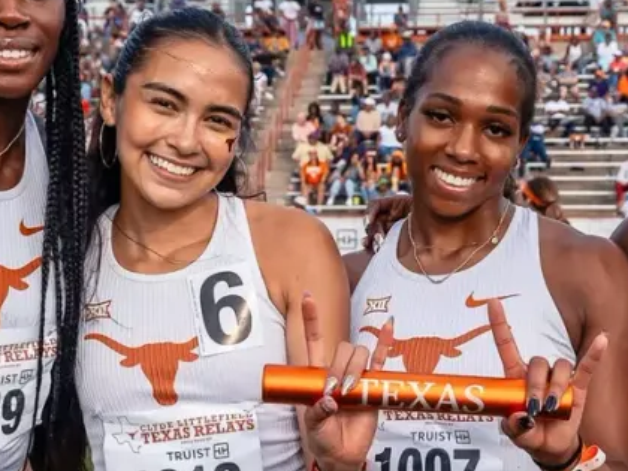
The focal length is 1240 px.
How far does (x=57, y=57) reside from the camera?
116 inches

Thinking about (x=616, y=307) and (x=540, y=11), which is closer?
(x=616, y=307)

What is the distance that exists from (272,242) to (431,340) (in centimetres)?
39

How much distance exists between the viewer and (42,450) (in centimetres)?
276

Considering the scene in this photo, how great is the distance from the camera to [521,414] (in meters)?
2.09

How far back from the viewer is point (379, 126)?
21.4m

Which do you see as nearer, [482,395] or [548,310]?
[482,395]

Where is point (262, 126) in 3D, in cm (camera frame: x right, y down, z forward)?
(-91, -194, 2228)

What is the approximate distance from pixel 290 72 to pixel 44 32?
2227cm

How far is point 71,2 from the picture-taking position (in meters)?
2.86

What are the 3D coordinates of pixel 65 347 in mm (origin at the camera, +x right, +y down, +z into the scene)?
(-516, 234, 2572)

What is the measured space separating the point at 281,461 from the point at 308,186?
1727cm

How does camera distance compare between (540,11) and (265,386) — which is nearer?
(265,386)

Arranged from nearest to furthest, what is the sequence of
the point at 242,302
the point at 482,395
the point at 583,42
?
the point at 482,395 → the point at 242,302 → the point at 583,42

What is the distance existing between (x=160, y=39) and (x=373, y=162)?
56.9ft

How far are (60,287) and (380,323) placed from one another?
684 millimetres

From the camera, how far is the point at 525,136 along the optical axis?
2811 mm

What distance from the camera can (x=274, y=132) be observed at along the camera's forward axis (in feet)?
74.0

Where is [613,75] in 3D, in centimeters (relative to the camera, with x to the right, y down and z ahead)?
(575, -306, 2378)

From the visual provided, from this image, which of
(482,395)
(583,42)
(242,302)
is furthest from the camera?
(583,42)

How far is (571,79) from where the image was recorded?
24.2 metres

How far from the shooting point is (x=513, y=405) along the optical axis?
207 centimetres

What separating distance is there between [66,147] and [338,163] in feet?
57.5
